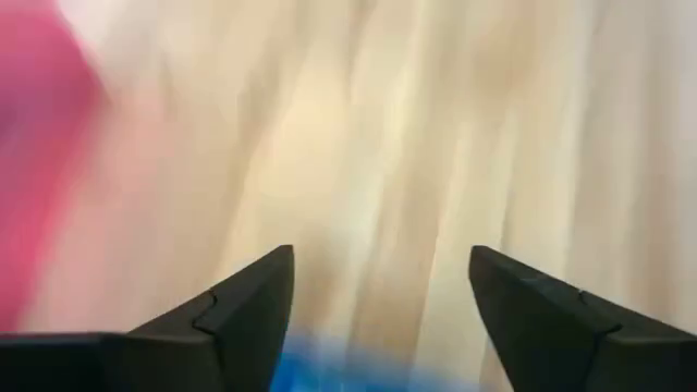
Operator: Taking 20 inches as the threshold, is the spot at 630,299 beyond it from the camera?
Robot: No.
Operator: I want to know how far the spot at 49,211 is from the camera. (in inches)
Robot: 8.5 inches.
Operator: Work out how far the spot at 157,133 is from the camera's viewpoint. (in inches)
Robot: 8.8 inches.
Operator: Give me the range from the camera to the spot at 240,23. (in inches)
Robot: 9.2 inches.
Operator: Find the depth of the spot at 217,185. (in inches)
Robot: 8.7 inches.
